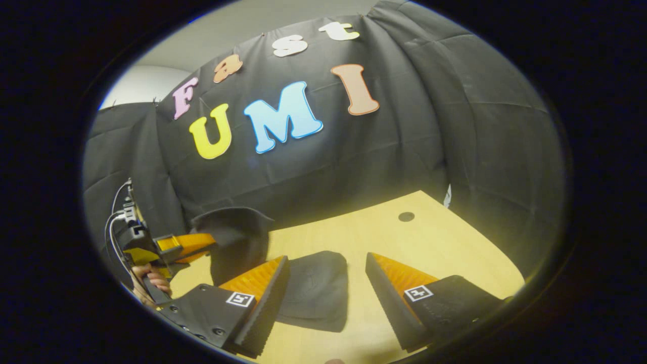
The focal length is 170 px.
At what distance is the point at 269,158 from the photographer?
675mm

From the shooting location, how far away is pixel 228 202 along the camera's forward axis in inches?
28.18

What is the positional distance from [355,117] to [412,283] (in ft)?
2.215

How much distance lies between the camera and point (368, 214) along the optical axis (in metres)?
0.544

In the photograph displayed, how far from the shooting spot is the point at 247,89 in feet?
1.976

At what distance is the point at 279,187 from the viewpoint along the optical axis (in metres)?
0.688

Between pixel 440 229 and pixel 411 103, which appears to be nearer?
pixel 440 229

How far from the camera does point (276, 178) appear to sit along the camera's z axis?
683 millimetres

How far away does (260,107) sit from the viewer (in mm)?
614

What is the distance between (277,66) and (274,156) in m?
0.527

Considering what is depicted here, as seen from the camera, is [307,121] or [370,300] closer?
[370,300]

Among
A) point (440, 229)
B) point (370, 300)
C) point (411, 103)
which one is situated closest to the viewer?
point (370, 300)

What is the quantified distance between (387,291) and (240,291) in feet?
0.328

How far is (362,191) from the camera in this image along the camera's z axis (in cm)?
68.7

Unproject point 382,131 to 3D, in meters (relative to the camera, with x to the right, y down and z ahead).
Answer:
(0.253, -0.270, 0.639)

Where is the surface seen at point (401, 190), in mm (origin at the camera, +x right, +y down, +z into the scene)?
(357, 25, 697)

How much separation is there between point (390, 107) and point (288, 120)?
1.499 feet

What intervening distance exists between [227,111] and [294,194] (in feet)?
1.956

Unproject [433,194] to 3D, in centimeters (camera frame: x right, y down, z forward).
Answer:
(56.6, 5.2, 71.1)

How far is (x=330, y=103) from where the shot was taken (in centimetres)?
60.5

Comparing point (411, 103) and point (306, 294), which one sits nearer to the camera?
point (306, 294)

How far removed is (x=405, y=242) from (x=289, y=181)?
51.3 cm

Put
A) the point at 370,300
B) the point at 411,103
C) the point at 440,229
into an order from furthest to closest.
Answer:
the point at 411,103, the point at 440,229, the point at 370,300
